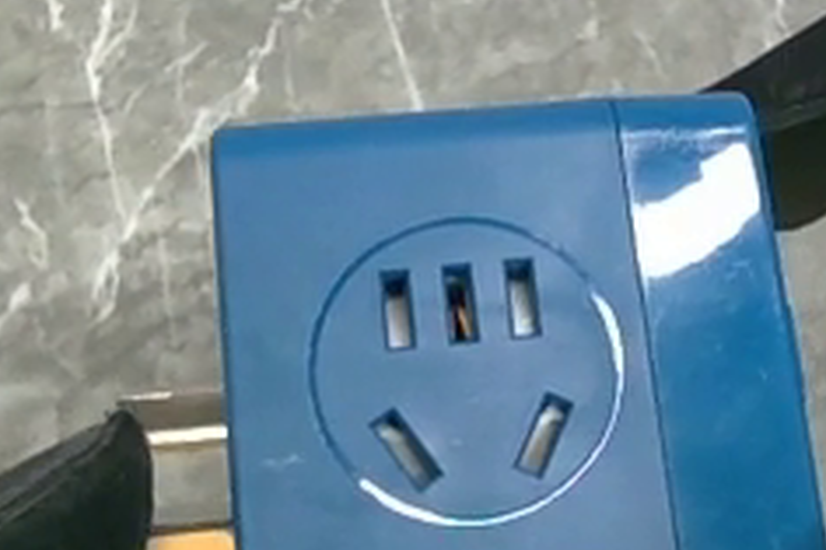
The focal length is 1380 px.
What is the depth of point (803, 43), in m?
0.17
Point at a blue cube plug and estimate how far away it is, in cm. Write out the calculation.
Pixel: (519, 432)
Edge pixels: (229, 417), (796, 354)
Apparent span = √((796 − 229)² + (417 − 354)²) = 570 px
True span ≈ 5.8 cm
Distance from the camera = focal length × true span / apparent span = 1380 × 5.8 / 570 = 14.0 cm
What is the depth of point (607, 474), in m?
0.14
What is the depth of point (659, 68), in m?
0.54
